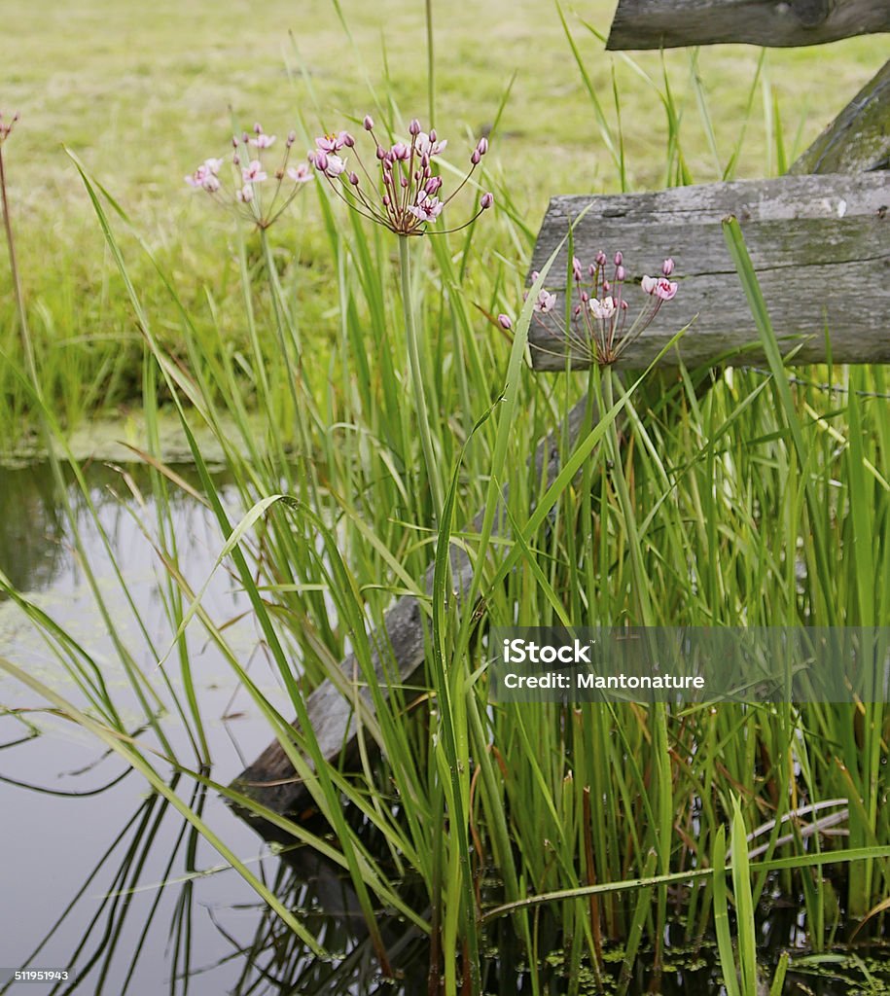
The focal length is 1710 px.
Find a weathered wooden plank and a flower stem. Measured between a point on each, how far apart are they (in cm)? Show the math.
Weathered wooden plank: at (387, 661), depth ≈ 130.1 cm
Flower stem: at (418, 379), depth ≈ 93.0 cm
Gap across the image ≈ 19.1 cm
Depth gap = 130.1 - 93.0 = 37.1 cm
Total distance = sqrt(gap across the image^2 + depth gap^2) = sqrt(19.1^2 + 37.1^2) = 41.7 cm
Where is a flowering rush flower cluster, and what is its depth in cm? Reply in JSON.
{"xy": [601, 307], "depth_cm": 99.3}
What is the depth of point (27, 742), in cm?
157.0
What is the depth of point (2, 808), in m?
1.450
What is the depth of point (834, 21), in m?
1.087
